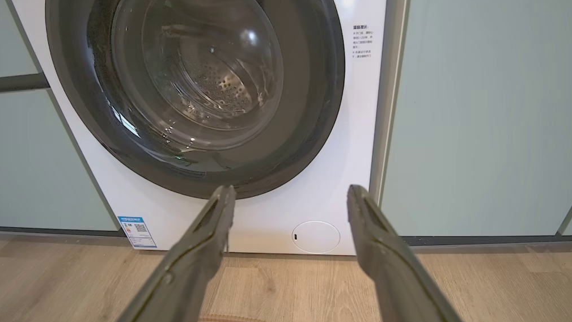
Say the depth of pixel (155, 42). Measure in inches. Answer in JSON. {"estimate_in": 18.6}
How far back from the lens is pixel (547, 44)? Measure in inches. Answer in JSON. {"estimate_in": 16.9}
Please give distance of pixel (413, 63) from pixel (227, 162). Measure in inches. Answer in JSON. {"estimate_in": 14.9}
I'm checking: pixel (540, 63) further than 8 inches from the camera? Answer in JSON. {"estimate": true}
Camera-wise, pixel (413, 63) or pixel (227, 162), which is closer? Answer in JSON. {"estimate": "pixel (413, 63)"}
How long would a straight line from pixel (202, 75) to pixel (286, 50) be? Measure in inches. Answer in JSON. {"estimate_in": 6.6}
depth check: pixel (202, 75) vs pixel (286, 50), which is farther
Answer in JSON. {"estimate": "pixel (202, 75)"}
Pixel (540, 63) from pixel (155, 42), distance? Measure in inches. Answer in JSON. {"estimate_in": 26.0}
